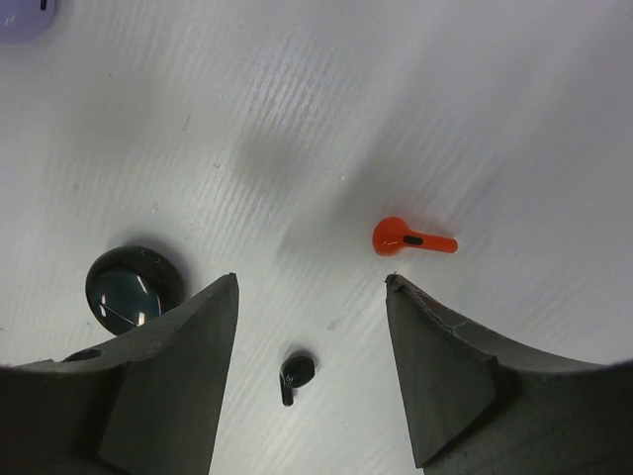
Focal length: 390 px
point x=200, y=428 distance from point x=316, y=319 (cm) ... 8.7
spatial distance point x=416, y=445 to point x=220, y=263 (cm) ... 11.5
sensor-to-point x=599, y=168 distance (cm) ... 13.4
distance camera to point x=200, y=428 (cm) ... 10.1
